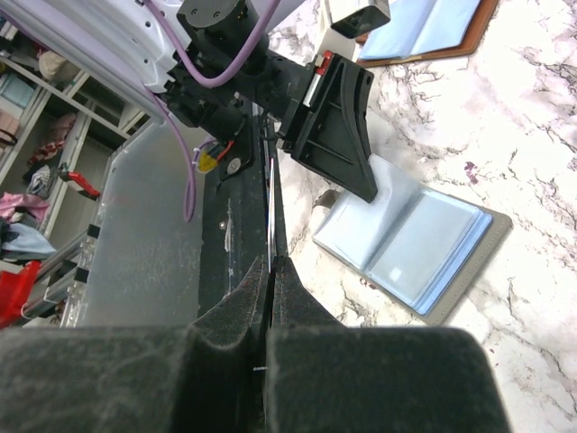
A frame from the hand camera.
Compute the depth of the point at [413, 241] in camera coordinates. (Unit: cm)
30.3
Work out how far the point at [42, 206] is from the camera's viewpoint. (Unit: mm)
2010
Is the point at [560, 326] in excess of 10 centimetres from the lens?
yes
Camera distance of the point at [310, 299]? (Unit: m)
0.098
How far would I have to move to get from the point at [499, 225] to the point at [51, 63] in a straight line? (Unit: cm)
257.8
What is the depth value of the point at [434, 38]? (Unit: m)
0.392
